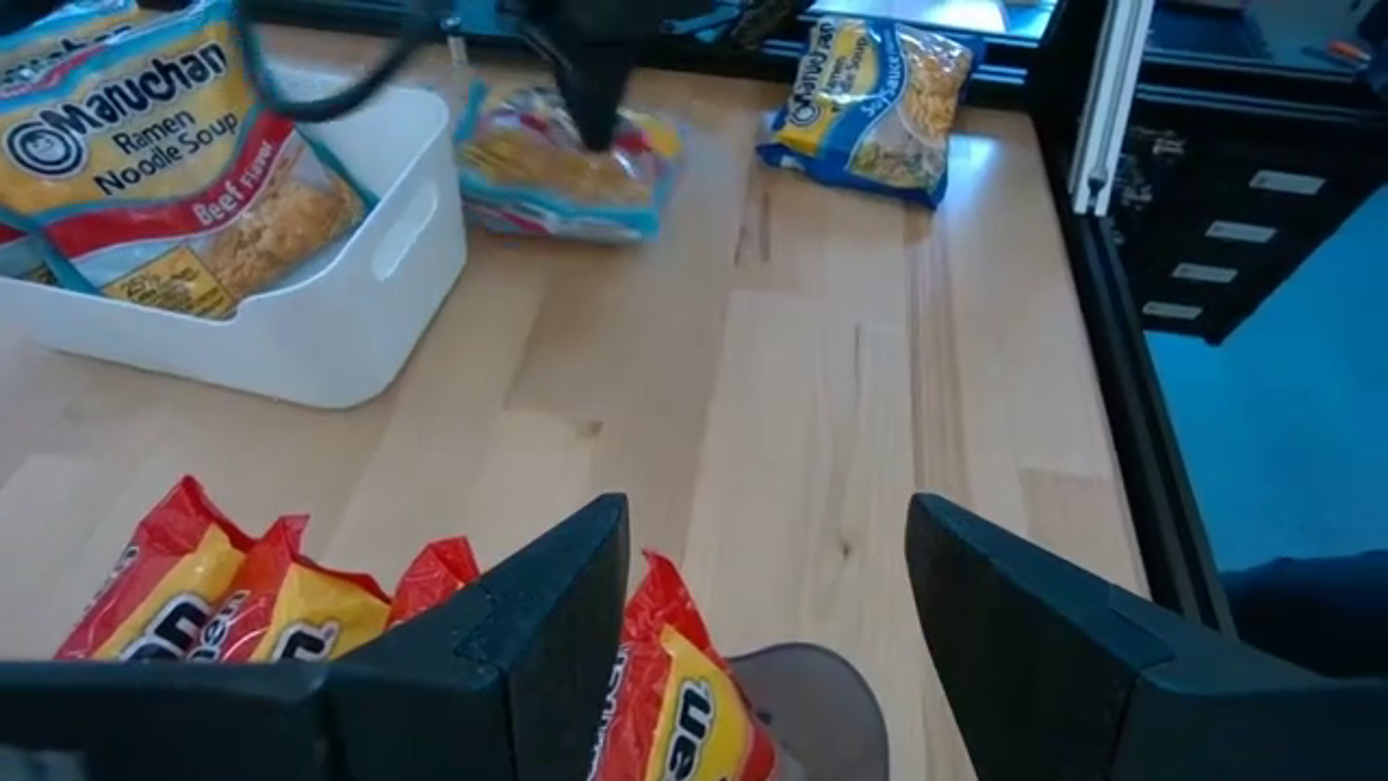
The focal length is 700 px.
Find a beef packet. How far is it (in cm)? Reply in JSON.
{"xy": [170, 575], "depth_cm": 16.5}
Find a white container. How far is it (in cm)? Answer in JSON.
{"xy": [311, 348], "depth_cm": 29.5}
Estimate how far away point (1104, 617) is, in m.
0.07
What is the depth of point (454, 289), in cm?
36.4
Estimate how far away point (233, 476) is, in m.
0.29
